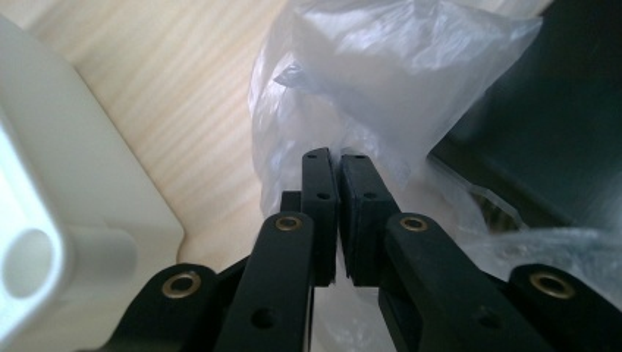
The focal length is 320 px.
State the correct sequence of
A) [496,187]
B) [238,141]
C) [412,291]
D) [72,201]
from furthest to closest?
[238,141], [496,187], [72,201], [412,291]

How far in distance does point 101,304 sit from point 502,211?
0.442ft

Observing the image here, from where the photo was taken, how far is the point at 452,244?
67 millimetres

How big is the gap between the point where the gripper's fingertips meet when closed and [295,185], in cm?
1.9

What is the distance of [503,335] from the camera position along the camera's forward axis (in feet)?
0.152

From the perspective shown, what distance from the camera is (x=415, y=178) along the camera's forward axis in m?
0.120

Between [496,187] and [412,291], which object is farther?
[496,187]

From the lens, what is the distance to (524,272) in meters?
0.061

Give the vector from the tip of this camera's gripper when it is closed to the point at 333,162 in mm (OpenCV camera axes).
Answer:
(-2, -13, 0)

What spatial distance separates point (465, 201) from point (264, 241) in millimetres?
77

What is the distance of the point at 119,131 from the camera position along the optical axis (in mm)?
178

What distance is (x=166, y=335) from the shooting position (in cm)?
4.9

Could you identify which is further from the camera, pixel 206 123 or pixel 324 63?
pixel 206 123

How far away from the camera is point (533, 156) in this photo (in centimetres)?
11.9

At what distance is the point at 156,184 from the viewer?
0.164 m

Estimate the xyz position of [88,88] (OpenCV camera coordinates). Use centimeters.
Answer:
(-13.5, -5.3, 19.2)

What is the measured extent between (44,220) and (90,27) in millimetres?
186

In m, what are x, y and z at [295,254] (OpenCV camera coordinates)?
(-0.003, 0.016, 0.065)

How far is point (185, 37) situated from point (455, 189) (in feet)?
0.543

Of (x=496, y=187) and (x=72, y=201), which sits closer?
(x=72, y=201)

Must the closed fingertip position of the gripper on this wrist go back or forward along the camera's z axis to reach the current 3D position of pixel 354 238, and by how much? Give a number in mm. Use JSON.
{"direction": "back", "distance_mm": 31}

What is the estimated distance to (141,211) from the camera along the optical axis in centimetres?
12.6

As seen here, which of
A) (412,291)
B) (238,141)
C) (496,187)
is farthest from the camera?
(238,141)

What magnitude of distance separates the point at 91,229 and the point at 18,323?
0.079ft

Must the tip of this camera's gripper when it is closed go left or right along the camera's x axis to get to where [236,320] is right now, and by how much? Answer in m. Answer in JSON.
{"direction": "left", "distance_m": 0.021}

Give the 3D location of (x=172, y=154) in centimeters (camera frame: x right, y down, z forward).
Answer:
(-7.2, -1.1, 16.6)

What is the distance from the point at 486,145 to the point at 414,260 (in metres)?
0.083
